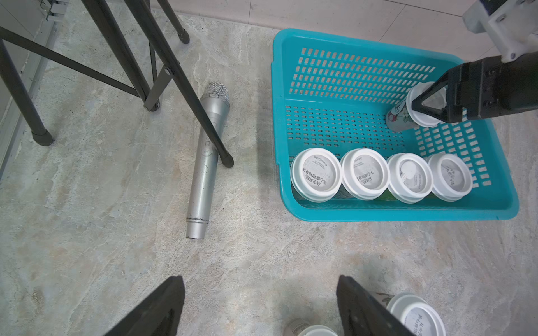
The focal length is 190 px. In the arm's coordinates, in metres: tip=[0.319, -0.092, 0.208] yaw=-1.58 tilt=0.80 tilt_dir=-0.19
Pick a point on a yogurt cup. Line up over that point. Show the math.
Yogurt cup: pixel (397, 121)
Where the gripper would land: (237, 254)
Offset right in the picture ≈ 0.296 m
Offset up in the picture ≈ 0.225 m
Picture right, in the arm's axes = (cos(yaw), sin(yaw)) = (cos(-1.58), sin(-1.58)) = (-0.009, -1.000)
Picture up, in the arm's axes = (-sin(yaw), cos(yaw)) = (1.000, -0.009)
Move = offset right · picture right + offset up · picture up = 0.296 · (-0.009, -1.000) + 0.225 · (1.000, -0.009) = (0.222, -0.298) m
Goal = tip + move = (0.319, -0.092) + (0.222, -0.298) = (0.541, -0.390) m
Distance to move = √(0.222² + (-0.298)²) = 0.372 m
Lined up to begin with (within 0.02 m)? 0.372 ≥ 0.02, so no
